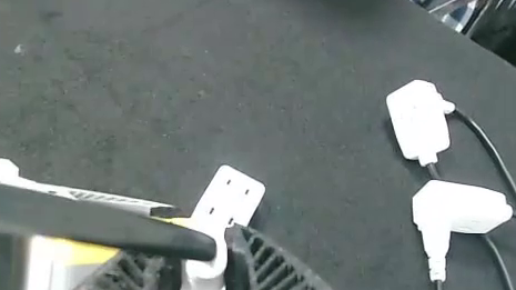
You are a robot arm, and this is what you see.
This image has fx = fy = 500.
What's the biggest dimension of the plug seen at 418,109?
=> 55 millimetres or so.
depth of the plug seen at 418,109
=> Its depth is about 334 millimetres.
